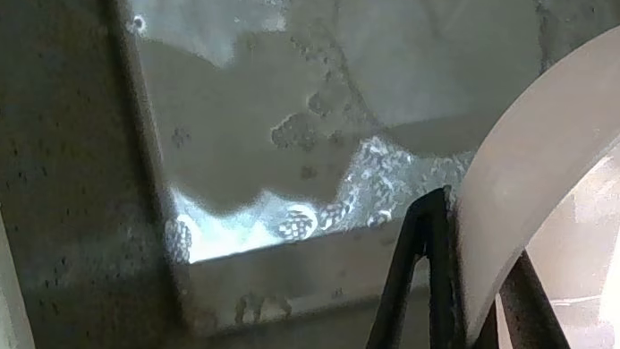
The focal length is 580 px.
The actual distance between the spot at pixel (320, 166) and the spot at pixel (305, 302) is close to 9.8 centimeters.
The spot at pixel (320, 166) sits 42.4 centimeters from the camera.
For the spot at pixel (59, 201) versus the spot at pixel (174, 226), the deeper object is the spot at pixel (174, 226).
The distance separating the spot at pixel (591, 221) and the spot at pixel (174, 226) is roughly 31.0 centimeters.
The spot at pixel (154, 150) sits 41.6 centimeters from the camera.
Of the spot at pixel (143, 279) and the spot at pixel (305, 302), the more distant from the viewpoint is the spot at pixel (305, 302).
